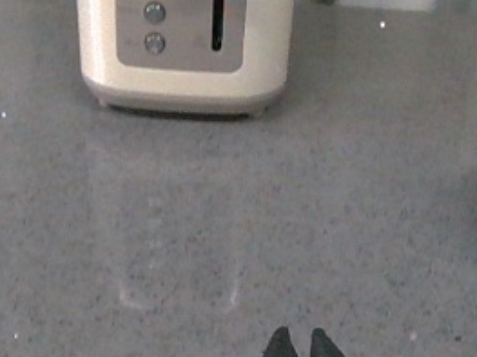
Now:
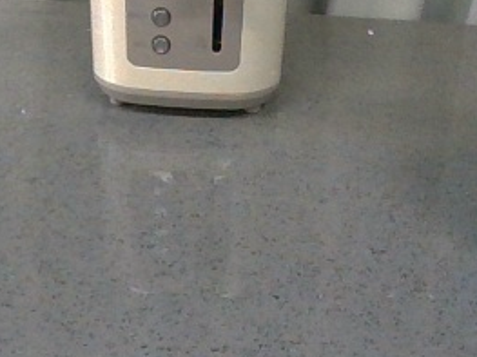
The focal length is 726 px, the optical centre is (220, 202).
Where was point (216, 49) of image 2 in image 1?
[216, 48]
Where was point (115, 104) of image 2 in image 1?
[104, 107]
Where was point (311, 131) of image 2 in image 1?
[319, 138]
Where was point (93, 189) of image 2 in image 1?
[78, 207]
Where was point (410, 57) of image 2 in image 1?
[425, 52]
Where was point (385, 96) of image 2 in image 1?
[399, 98]
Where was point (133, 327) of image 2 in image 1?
out of view
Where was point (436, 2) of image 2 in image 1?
out of view
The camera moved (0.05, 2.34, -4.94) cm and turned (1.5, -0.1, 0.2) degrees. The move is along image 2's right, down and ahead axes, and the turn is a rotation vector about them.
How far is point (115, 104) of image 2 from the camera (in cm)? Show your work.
Match in image 1: (104, 107)
Lens distortion: small
Corrected for the turn = (104, 107) rotated by (-1.5, 0.1, -0.2) degrees = (105, 127)
Disparity in y = 127 - 104 = 23 px
Pixels from centre = 127 - 202 = -75 px
Depth = (focal length * move down - pixels from centre * move ahead) / disparity = (726 * 2.34 - (-75) * (-4.94)) / 23 = (1698.84 - 370.5) / 23 = 1328.34 / 23 = 57.8 cm
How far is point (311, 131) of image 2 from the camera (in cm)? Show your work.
Match in image 1: (319, 138)
Lens distortion: small
Corrected for the turn = (319, 138) rotated by (-1.5, 0.1, -0.2) degrees = (320, 157)
Disparity in y = 157 - 131 = 26 px
Pixels from centre = 157 - 202 = -45 px
Depth = (focal length * move down - pixels from centre * move ahead) / disparity = (726 * 2.34 - (-45) * (-4.94)) / 26 = (1698.84 - 222.3) / 26 = 1476.54 / 26 = 56.8 cm
